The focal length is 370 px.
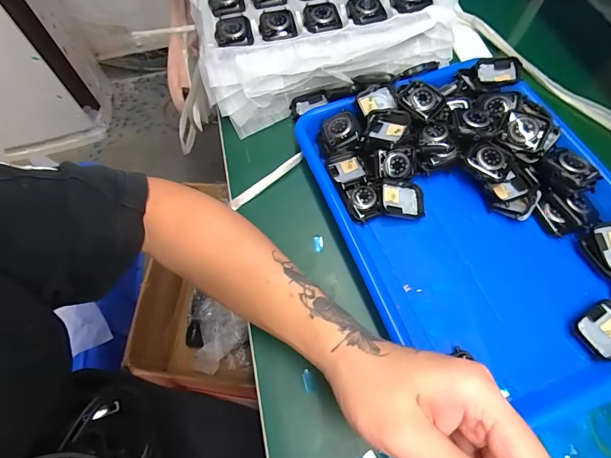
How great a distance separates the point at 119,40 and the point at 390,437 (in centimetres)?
168.1

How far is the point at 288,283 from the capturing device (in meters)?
0.259

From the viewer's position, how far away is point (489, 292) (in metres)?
0.321

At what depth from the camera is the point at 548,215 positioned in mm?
336

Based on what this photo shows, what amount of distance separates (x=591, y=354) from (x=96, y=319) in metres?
0.806

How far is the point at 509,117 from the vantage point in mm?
352

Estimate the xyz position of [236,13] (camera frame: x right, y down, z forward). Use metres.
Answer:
(-0.076, -0.236, 0.401)

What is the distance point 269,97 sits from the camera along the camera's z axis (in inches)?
15.65

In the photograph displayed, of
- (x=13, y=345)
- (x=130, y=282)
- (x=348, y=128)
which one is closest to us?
(x=13, y=345)

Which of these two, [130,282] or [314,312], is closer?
[314,312]

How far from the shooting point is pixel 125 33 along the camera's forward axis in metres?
1.420

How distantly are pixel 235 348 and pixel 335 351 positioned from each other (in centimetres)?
80.1

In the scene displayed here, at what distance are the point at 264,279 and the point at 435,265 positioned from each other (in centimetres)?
16.3

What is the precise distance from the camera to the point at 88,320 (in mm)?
744

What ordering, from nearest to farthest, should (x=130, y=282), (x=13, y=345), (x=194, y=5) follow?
(x=13, y=345), (x=194, y=5), (x=130, y=282)

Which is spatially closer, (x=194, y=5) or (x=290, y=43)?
(x=290, y=43)

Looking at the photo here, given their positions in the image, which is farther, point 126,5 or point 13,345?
point 126,5

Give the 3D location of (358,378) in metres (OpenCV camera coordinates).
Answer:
(0.029, 0.084, 0.204)

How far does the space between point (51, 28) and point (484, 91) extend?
1380mm

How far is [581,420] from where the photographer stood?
0.896 feet

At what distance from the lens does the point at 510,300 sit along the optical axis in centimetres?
31.7

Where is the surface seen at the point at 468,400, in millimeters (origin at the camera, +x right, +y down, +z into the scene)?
(79, 83, 177)

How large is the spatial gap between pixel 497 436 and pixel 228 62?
38.5 cm
